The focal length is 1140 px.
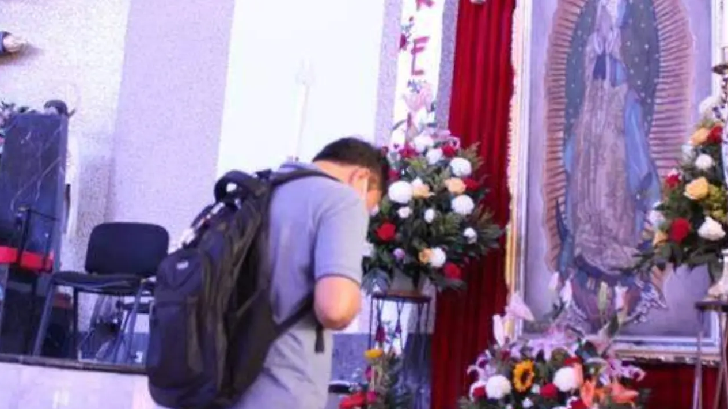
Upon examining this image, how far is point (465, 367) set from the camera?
5.23m

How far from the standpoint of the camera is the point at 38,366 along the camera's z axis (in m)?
5.13

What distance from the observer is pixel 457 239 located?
4.98m

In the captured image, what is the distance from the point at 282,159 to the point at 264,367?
475cm

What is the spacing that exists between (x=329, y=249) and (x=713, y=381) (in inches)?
99.5

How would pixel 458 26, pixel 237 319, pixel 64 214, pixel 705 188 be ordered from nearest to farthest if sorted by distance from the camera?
pixel 237 319, pixel 705 188, pixel 458 26, pixel 64 214

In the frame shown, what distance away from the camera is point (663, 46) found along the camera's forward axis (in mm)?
4681

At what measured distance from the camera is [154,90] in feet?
26.4

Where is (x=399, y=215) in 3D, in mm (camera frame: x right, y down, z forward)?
(158, 49, 5006)

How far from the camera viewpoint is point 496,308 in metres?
5.20

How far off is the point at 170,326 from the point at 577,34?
11.3ft

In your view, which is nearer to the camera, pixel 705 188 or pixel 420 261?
pixel 705 188

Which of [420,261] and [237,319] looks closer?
[237,319]

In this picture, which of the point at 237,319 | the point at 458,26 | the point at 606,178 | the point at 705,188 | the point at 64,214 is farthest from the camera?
the point at 64,214

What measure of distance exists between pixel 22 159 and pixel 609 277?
4238 millimetres

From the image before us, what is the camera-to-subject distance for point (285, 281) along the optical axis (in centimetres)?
220

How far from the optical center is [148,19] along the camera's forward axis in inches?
325

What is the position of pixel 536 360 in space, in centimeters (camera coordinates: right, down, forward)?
(63, 57, 412)

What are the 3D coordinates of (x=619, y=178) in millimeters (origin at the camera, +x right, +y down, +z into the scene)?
(1079, -108, 4780)

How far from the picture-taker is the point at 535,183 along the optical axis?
17.0 feet

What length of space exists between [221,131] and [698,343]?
4.33 metres

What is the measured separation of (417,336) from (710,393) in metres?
1.66

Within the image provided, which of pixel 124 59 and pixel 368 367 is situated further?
pixel 124 59
